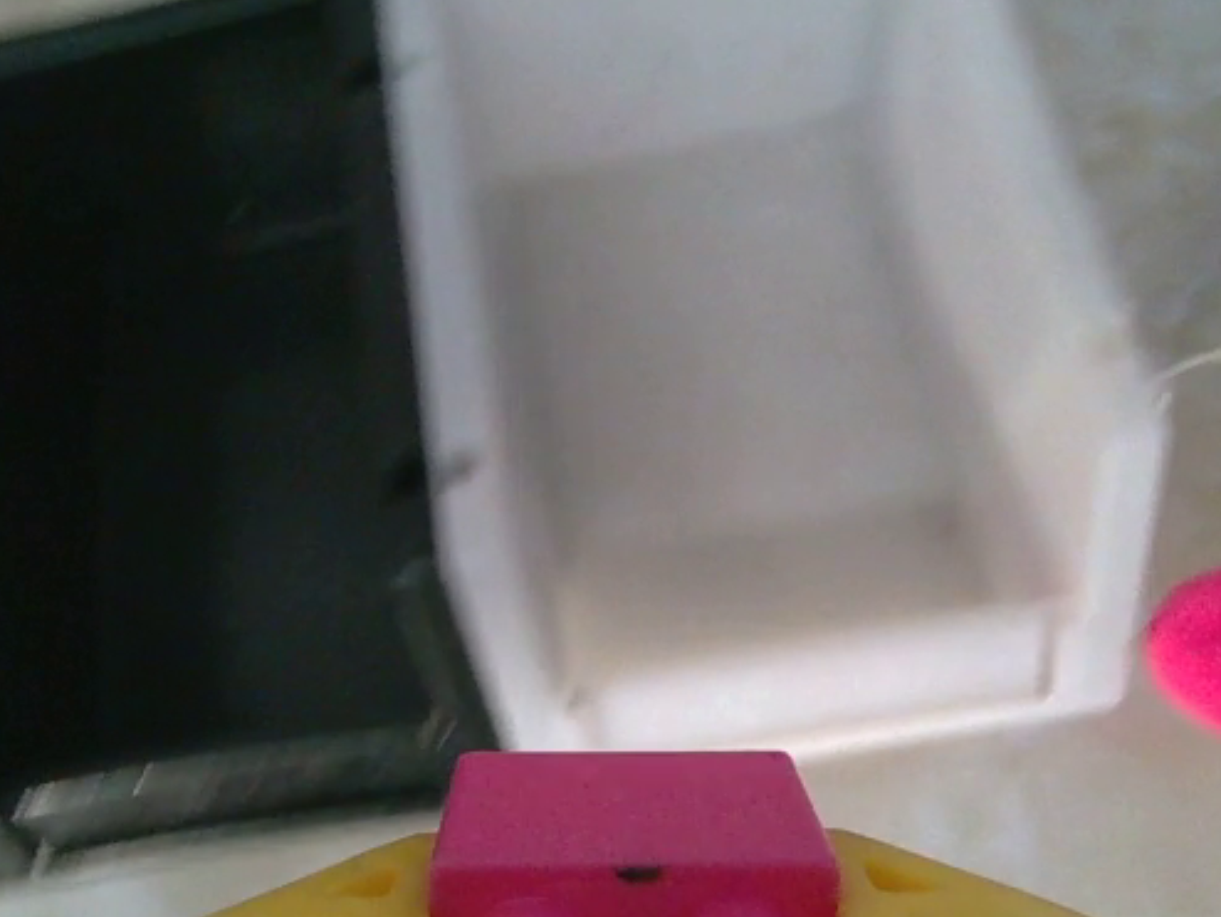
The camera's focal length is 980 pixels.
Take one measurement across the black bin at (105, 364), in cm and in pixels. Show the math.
Actual span ≈ 17.7 cm
Opposite edges: (43, 29), (170, 832)
Span in pixels = √((170 - 43)² + (832 - 29)²) = 813 px
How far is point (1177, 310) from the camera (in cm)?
24.4
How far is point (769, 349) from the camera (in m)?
0.251
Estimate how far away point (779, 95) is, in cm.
25.5
